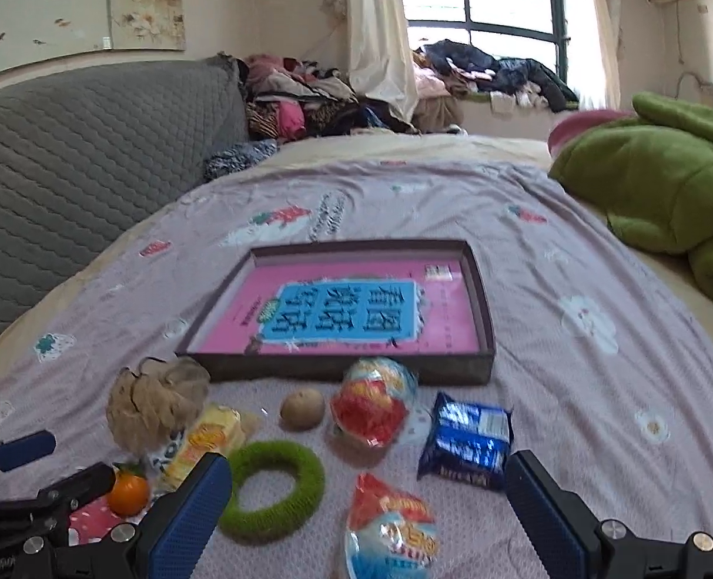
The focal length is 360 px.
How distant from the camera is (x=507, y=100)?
7.684ft

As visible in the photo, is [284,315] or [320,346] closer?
[320,346]

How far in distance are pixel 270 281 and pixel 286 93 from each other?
1.72m

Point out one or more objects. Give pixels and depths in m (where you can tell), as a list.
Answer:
- red-topped bag [371, 405]: 0.223 m
- blue wrapper [465, 441]: 0.211 m
- tray [351, 368]
- green fuzzy ring [271, 491]
- blue-and-red snack bag [389, 549]: 0.130 m
- small brown nut [302, 408]: 0.252 m

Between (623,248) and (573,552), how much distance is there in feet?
1.87

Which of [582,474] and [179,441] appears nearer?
[582,474]

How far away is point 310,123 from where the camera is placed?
1811 mm

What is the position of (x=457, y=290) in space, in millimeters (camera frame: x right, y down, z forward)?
(115, -1, 404)

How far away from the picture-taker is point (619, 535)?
0.05m

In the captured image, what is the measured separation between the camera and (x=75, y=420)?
0.28 m

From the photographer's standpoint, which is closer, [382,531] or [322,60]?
[382,531]

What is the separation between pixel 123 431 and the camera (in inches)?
10.02

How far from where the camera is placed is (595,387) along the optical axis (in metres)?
0.25

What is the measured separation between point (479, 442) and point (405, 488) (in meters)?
0.06

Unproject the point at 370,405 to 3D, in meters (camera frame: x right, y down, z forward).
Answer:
(0.009, 0.074, 0.223)

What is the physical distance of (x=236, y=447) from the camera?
0.779 feet

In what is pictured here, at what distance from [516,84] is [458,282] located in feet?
8.94

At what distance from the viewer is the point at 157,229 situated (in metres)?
0.74
